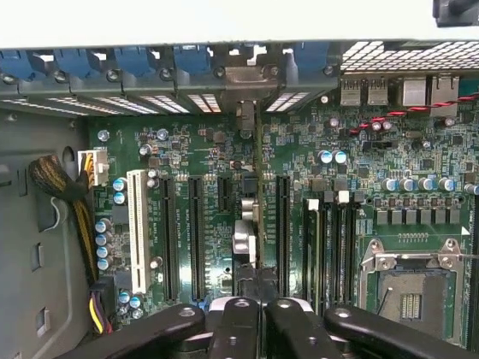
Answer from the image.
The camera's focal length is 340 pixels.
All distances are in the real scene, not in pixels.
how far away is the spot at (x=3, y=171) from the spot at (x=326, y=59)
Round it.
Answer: Close to 15 centimetres.
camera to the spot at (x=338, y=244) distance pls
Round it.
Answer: 24 centimetres, roughly.
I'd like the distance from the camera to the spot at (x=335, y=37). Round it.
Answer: Estimated at 9 centimetres.
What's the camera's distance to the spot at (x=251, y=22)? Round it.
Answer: I'd estimate 9 centimetres.
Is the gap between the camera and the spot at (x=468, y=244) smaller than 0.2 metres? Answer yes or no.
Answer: No.
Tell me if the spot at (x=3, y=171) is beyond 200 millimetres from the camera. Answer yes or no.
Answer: No.
